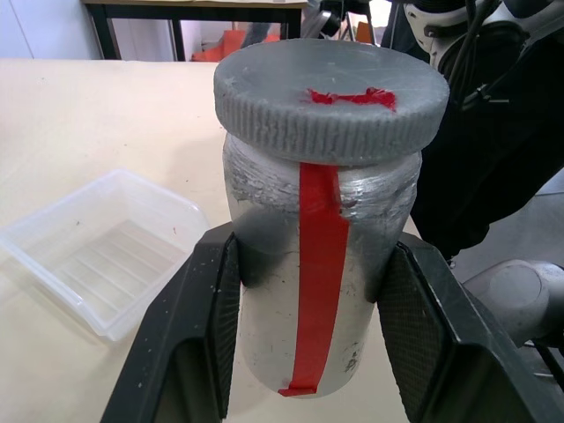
what depth is the surface at (16, 189) at
Answer in cm. Leave out the unit. 33.4
Which is the closer of the two, the surface at (521, 270) or the surface at (204, 279)? surface at (204, 279)
Less than 10cm between the lens and the surface at (461, 33)? No
Looking at this photo, what's the depth of the surface at (332, 360) (cm)? Leave out the unit. 9.4
Need depth of the surface at (35, 175) from the camera. Answer in cm. Leave out the unit. 35.5
Kindly provide the distance between the surface at (461, 33) and the surface at (521, 270). Answer in cm. Leave out the unit. 23.1
Roughly how far is the surface at (332, 360) from the surface at (16, 189) in the actual scene (cm)? Leave out the unit. 36.9
Work out how far the surface at (377, 75) is from the camera's viewpoint. Answer in cm. Leave out the unit. 7.2
